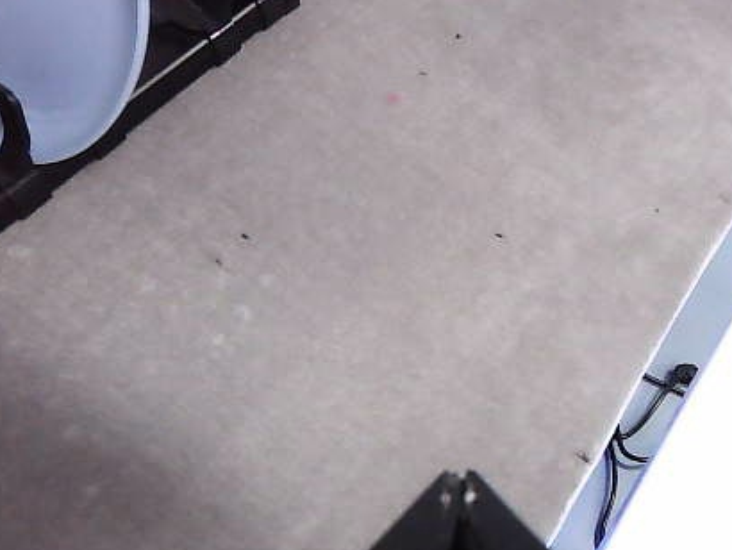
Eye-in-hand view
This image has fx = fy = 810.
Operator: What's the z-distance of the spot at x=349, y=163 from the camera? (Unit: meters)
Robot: 0.558
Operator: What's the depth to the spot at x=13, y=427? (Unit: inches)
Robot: 17.3
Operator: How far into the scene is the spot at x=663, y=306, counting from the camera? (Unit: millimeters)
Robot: 523
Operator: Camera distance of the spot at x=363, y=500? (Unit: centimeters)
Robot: 43.1
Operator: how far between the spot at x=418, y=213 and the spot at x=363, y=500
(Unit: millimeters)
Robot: 200
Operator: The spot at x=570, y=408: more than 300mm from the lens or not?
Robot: yes
